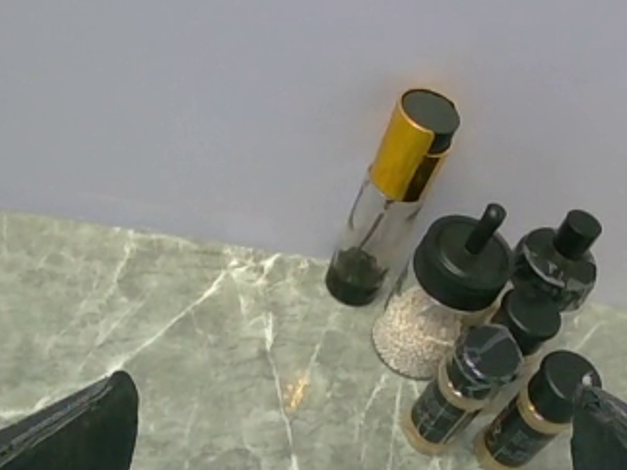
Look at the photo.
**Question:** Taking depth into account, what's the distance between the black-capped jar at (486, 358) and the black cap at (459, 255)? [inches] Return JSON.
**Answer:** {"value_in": 2.9}

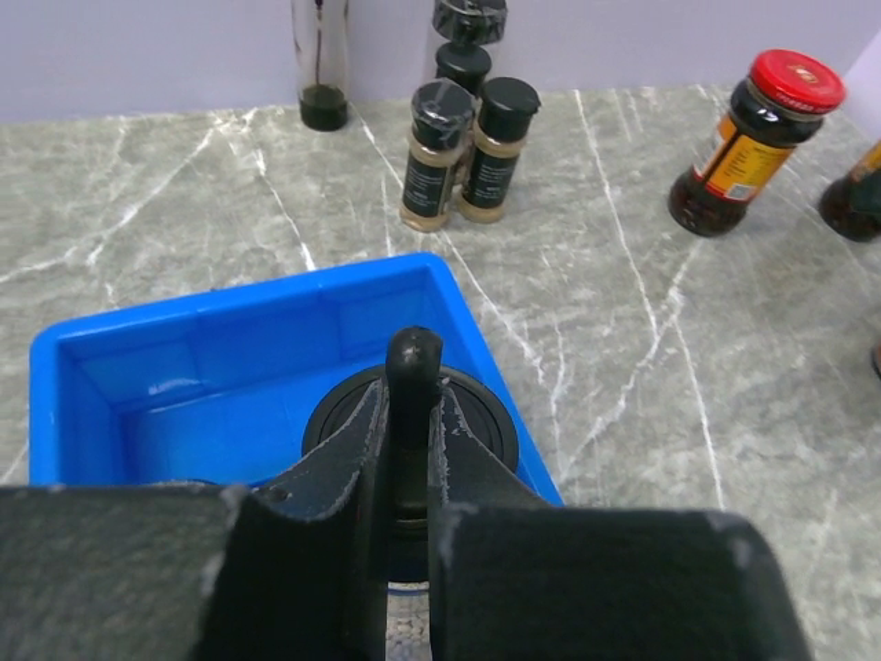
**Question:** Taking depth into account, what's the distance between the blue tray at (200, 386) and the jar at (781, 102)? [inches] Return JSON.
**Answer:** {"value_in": 16.6}

